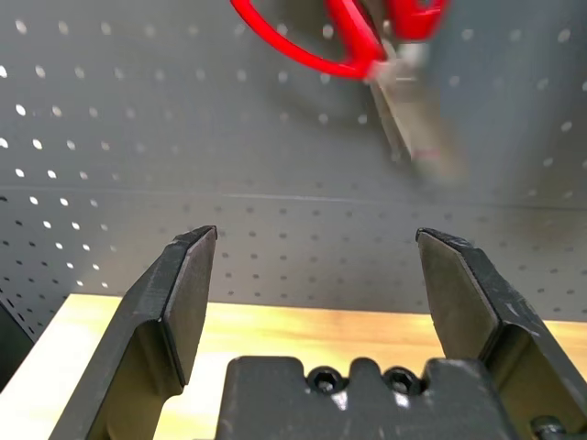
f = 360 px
Give the depth of point [213, 21] relative to the camera.
(A) 184 mm (B) 362 mm (C) 714 mm (D) 93 mm
A
Is point [428, 331] out past 400 mm from the camera?
(A) No (B) Yes
A
How far does point [337, 391] sit from point [213, 21]?
(A) 380 mm (B) 265 mm (C) 543 mm (D) 185 mm
D
Which has the lower depth value, point [336, 203] or point [337, 391]?
(A) point [337, 391] (B) point [336, 203]
A
